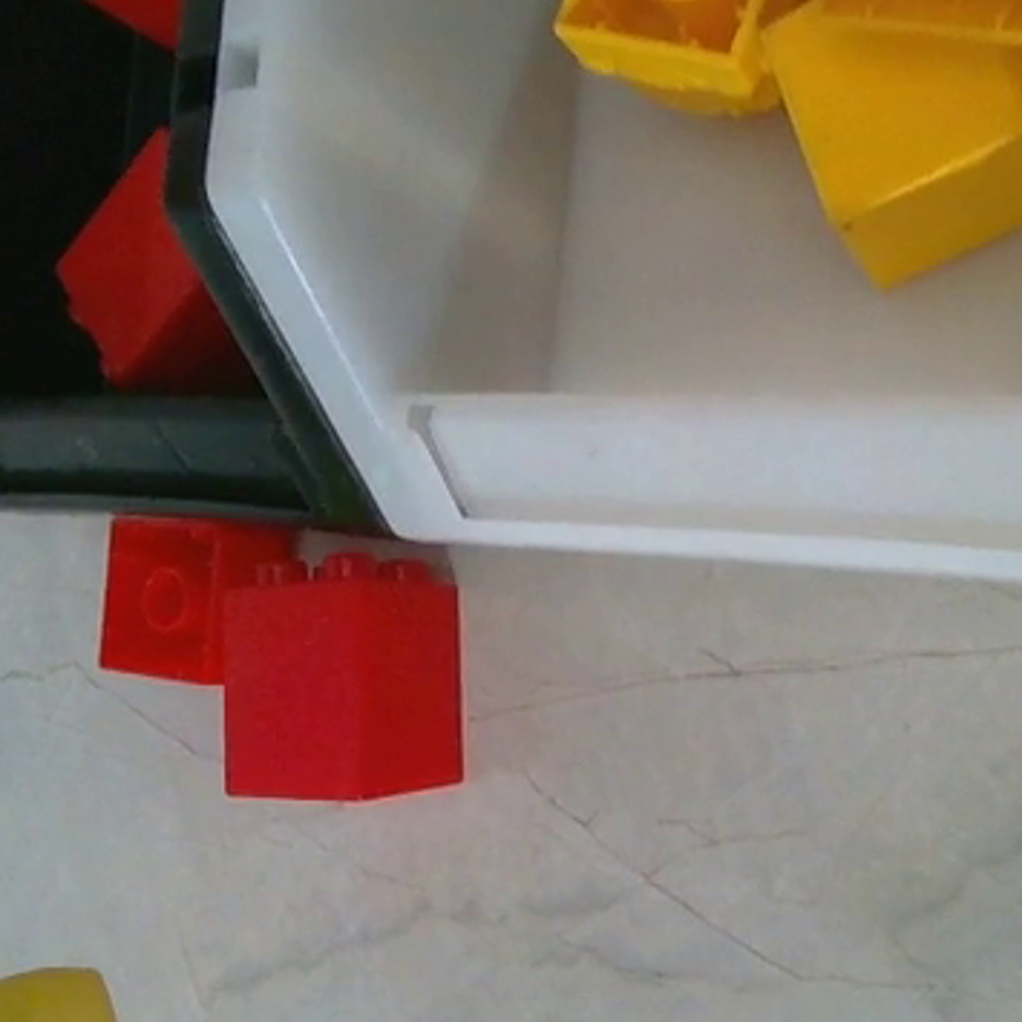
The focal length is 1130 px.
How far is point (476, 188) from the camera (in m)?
0.181
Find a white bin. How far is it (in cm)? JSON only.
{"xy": [580, 320], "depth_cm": 20.5}
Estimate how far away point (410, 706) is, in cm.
20.6
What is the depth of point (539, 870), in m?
0.209
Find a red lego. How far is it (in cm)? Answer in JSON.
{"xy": [344, 657], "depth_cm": 19.6}
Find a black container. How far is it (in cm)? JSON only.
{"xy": [10, 102], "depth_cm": 23.9}
